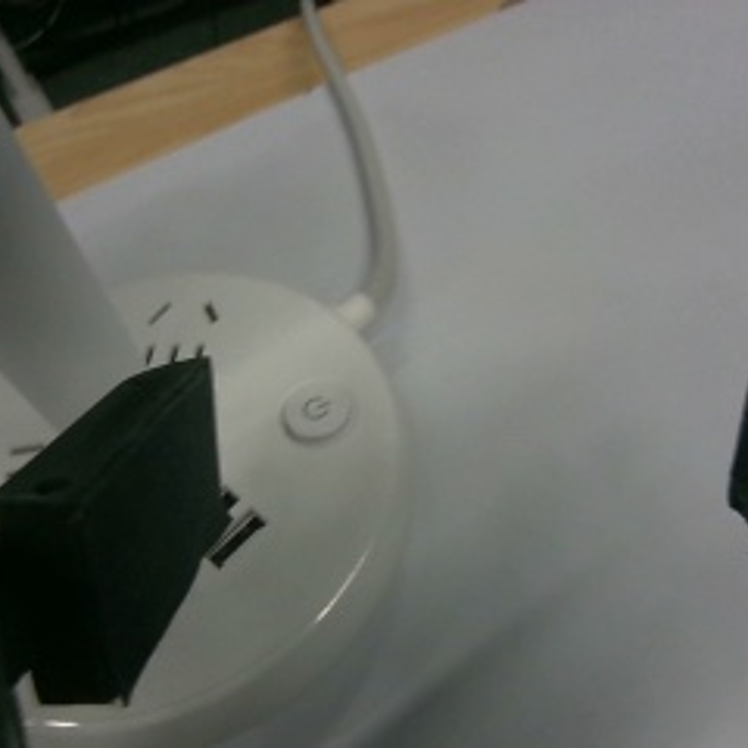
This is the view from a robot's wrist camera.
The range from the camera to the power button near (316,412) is 155 millimeters.
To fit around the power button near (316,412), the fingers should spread 15 millimeters.
